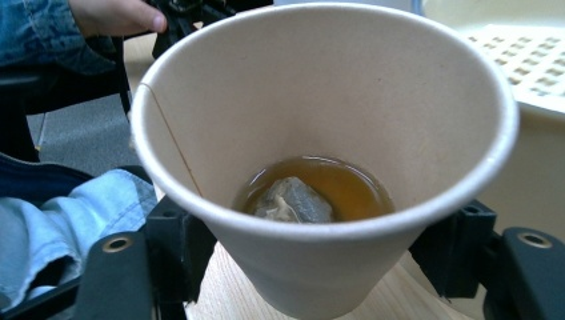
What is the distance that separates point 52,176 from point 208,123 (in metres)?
0.359

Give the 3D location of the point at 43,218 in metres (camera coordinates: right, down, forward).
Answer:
(-0.214, 0.052, 0.258)

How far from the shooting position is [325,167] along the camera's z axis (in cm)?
12.5

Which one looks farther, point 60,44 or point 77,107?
point 77,107

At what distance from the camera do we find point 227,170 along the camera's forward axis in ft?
0.335

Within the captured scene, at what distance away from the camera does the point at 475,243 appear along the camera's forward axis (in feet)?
0.229

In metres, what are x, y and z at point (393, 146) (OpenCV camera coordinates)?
(0.037, -0.004, 0.095)

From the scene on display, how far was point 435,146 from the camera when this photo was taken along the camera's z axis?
0.078 metres

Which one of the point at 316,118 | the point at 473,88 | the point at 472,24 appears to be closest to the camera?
the point at 473,88

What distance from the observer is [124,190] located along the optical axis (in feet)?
0.932

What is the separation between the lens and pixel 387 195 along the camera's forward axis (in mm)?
106

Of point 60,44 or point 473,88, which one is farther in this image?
point 60,44

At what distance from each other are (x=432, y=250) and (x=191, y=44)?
8.4cm

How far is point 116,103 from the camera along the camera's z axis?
1.618m

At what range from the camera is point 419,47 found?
0.076 meters

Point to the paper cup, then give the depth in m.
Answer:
(320, 147), 0.124 m

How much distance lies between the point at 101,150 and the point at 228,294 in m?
1.422

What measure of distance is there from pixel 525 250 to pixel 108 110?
184.6 cm
